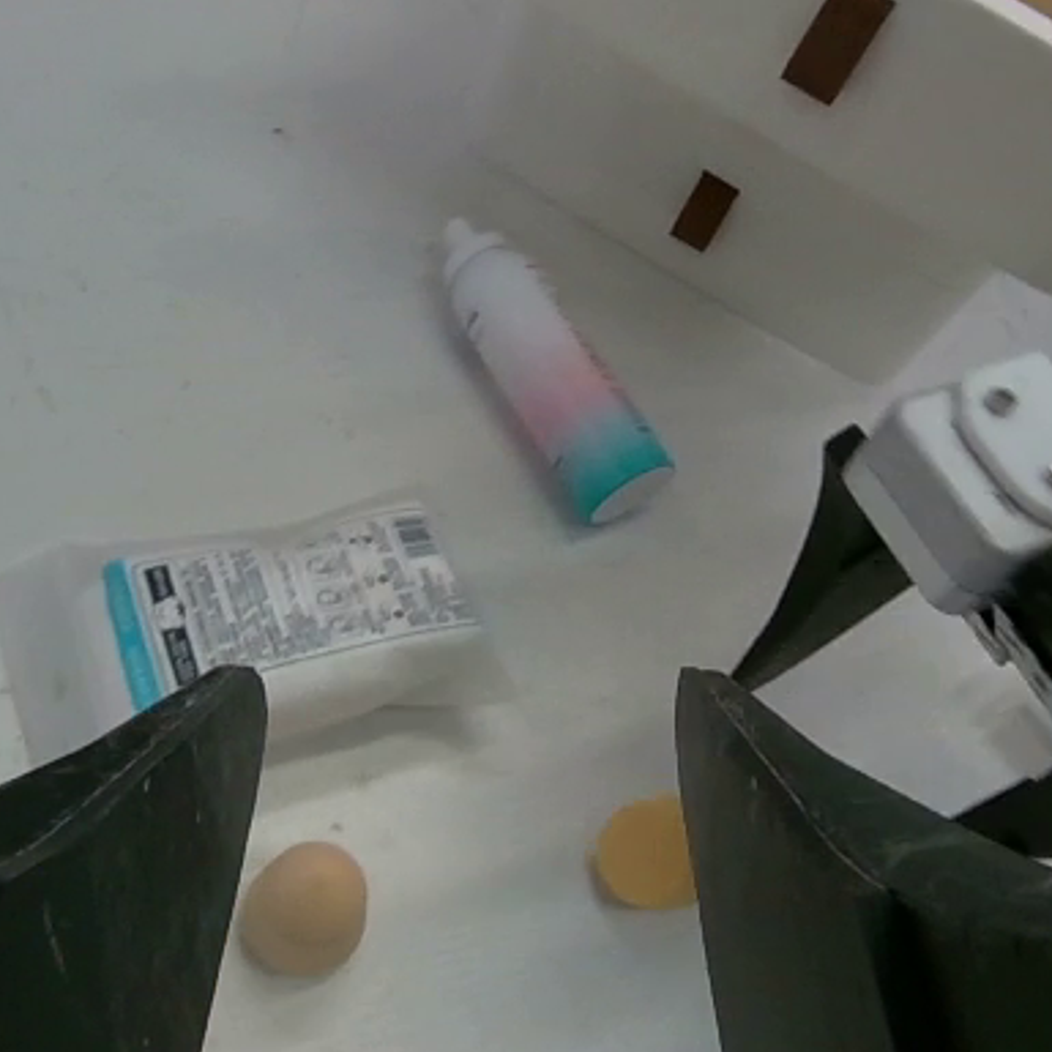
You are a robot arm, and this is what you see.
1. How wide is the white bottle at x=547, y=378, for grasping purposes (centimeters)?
4.3 cm
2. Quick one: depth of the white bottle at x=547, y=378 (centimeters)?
45.6 cm
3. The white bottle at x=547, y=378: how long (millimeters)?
158 mm
